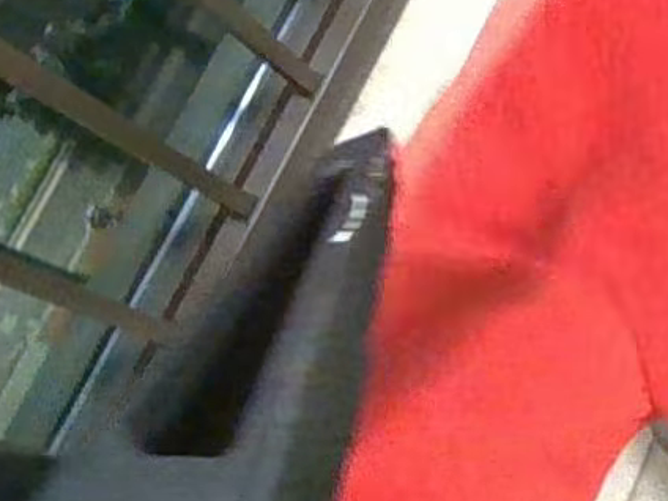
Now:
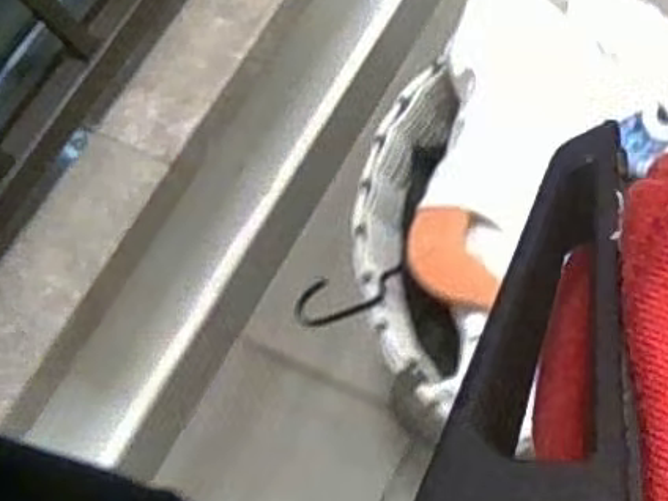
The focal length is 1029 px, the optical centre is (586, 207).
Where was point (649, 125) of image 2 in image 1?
out of view
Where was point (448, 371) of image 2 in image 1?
out of view
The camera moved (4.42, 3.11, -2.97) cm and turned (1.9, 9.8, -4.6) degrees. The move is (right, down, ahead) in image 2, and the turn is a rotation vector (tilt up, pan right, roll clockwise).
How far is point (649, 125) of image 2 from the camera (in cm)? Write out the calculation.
Match in image 1: out of view, so can't triangulate
Depth ≈ 81.1 cm
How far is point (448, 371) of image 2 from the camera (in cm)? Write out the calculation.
Match in image 1: out of view, so can't triangulate
Depth ≈ 79.9 cm
